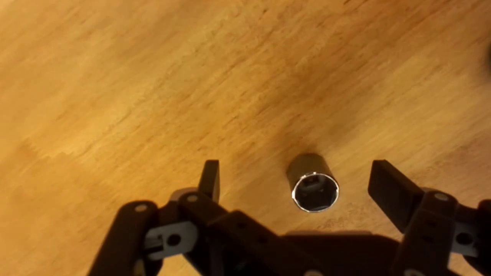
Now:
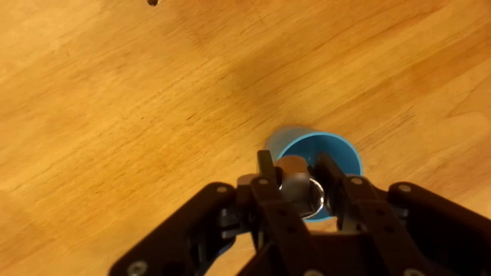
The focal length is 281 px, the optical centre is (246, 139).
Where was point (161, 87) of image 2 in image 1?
out of view
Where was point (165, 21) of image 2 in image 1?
out of view
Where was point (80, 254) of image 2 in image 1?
hidden
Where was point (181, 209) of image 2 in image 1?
on the gripper
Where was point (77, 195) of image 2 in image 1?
[166, 158]
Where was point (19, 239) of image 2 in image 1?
[98, 225]
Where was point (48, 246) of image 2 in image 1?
hidden
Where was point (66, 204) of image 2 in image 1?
[152, 173]
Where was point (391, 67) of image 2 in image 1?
out of view
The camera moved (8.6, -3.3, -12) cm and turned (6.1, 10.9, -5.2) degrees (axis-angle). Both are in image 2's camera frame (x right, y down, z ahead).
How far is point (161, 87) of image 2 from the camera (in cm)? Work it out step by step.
Match in image 1: out of view, so can't triangulate
Depth by eye ≈ 27.8 cm
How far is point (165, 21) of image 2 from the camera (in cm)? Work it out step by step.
Match in image 1: out of view, so can't triangulate
Depth by eye ≈ 26.4 cm
